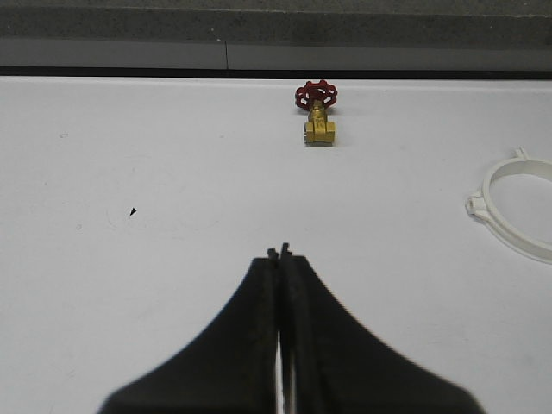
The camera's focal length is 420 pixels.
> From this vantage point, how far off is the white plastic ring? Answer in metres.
0.423 m
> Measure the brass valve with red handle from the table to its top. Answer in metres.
0.042 m
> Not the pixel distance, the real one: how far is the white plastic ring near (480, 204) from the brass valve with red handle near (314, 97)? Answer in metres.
0.217 m
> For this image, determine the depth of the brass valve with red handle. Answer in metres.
0.506 m
